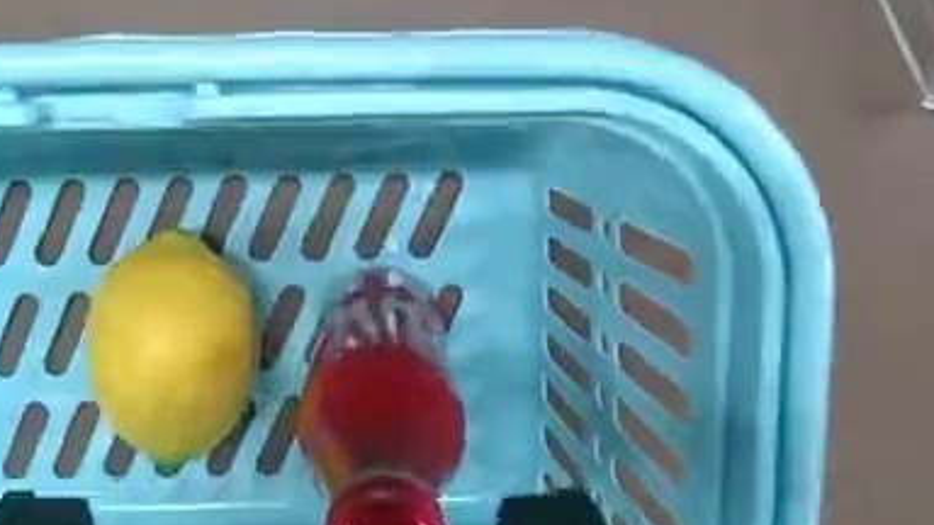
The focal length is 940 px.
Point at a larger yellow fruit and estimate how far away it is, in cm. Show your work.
Location: (171, 317)
Edge pixels: (105, 415), (242, 277)
Span in the image = √((242 − 105)² + (415 − 277)²) = 194 px
Physical span ≈ 7.1 cm
Distance = focal length × physical span ÷ span in the image = 940 × 7.1 ÷ 194 = 34.4 cm
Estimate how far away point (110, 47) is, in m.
0.202
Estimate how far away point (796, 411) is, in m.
0.215
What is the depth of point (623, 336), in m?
0.296
